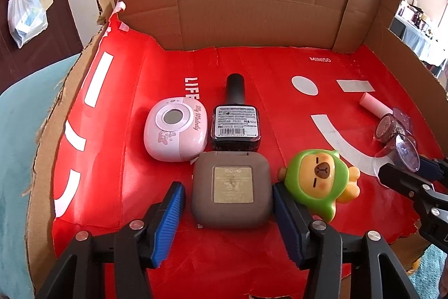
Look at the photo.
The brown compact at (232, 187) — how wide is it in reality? 4.5 centimeters.
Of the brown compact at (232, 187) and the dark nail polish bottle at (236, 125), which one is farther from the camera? The dark nail polish bottle.
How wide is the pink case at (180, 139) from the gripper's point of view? 4.4 centimeters.
